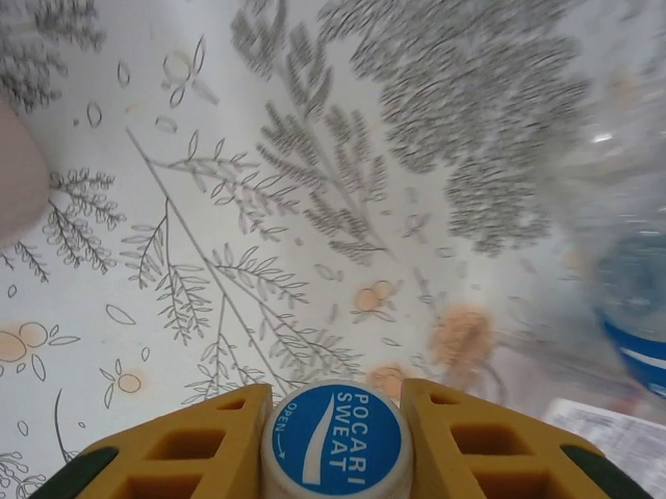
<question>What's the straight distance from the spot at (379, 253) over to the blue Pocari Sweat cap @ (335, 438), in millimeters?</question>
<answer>94 millimeters</answer>
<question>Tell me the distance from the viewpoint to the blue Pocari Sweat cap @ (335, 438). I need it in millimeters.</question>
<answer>76 millimeters</answer>
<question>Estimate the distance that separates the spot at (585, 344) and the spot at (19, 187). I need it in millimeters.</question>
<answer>246 millimeters</answer>
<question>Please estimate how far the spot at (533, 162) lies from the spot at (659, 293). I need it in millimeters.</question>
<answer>66 millimeters</answer>
